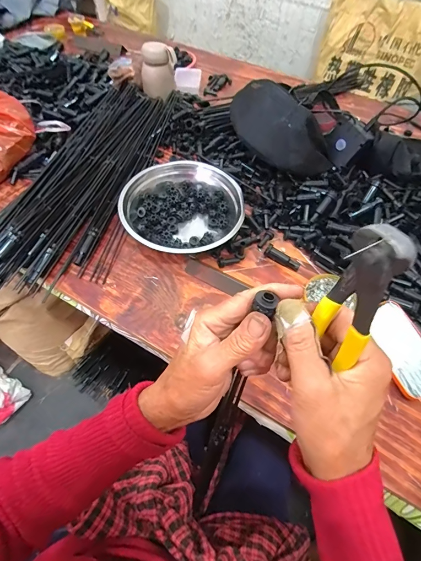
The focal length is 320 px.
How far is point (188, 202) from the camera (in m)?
0.55
